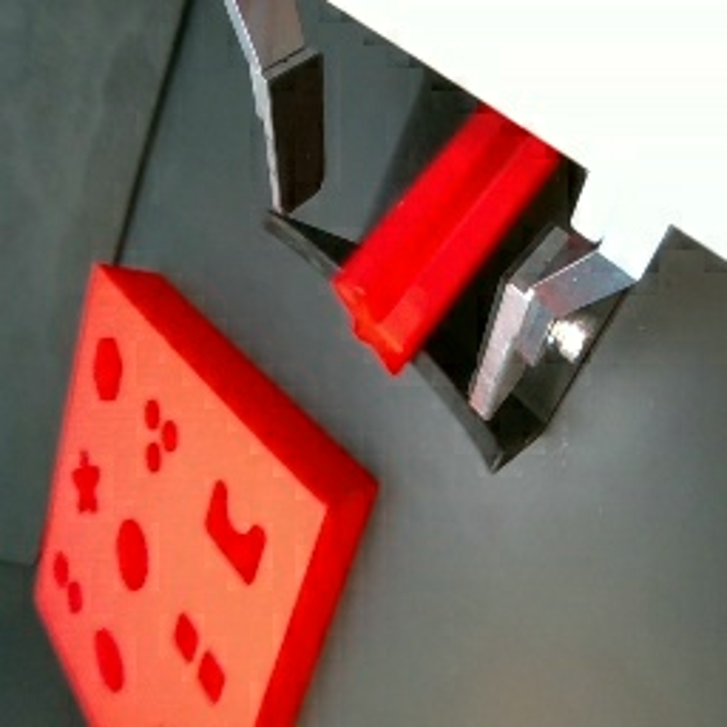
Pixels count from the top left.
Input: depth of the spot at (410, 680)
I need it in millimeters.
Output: ~237 millimeters
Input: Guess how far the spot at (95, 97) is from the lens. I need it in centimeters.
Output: ~33.4 centimeters
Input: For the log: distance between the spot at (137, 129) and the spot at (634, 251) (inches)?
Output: ~14.4 inches
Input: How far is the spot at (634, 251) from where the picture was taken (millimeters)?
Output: ~84 millimeters
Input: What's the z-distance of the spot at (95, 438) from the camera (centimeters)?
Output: ~31.6 centimeters
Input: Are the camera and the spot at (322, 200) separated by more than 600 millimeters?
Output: nope
